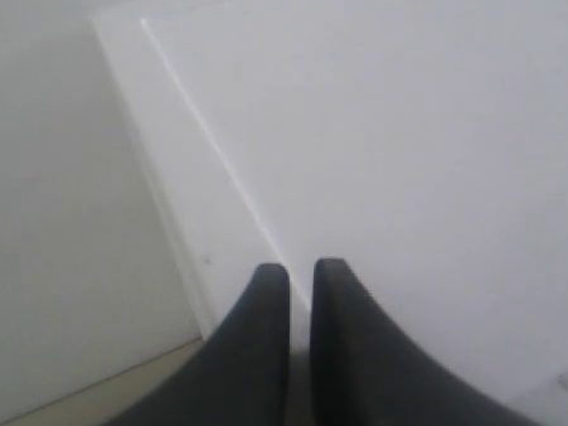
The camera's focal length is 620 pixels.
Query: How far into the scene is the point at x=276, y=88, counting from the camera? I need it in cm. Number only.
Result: 21.7
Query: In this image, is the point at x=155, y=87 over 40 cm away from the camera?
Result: No
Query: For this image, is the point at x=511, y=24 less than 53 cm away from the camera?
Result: Yes
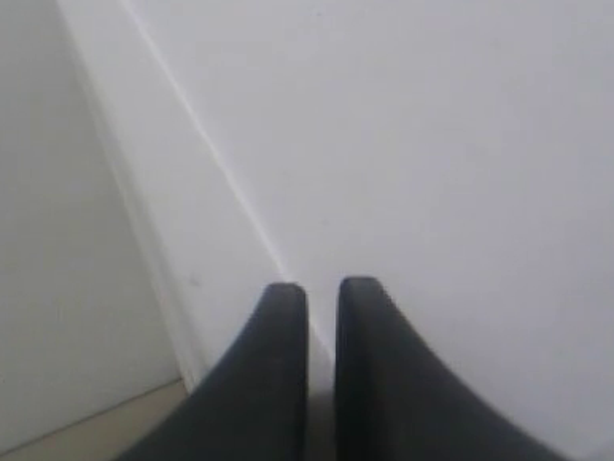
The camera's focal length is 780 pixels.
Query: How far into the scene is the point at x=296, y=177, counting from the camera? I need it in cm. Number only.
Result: 17.9
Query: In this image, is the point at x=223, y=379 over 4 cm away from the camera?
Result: Yes
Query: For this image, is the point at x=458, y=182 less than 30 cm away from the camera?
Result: Yes
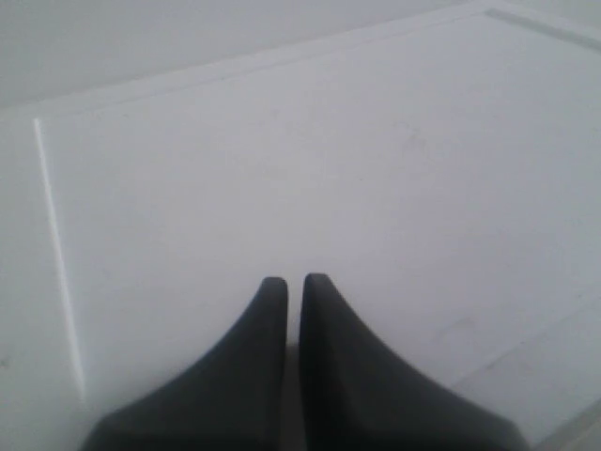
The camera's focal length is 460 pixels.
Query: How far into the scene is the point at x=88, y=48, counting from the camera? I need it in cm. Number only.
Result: 24.4
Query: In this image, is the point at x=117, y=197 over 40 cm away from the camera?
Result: No
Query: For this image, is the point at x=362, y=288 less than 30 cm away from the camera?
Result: Yes
